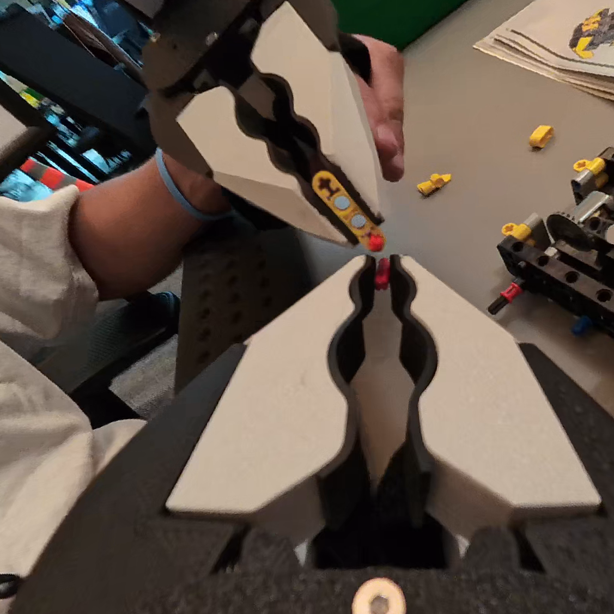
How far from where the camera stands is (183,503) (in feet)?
0.227

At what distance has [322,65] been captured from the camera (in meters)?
0.154

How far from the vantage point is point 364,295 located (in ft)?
0.392

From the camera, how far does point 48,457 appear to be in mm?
328

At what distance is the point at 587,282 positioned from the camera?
0.155m

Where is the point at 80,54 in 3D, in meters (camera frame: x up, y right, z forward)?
(0.745, -0.634, 1.435)

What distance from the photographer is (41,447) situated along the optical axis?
32.8 centimetres

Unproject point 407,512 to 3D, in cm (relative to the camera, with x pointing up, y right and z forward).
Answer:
(-8.4, 4.3, 17.5)

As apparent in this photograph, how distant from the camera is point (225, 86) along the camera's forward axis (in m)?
0.181

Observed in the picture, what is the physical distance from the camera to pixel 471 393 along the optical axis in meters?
0.078

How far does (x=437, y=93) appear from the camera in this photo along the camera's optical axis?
0.369m

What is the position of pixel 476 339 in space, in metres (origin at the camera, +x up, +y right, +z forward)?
(-0.007, 0.038, 0.091)

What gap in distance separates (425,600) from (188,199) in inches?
14.32
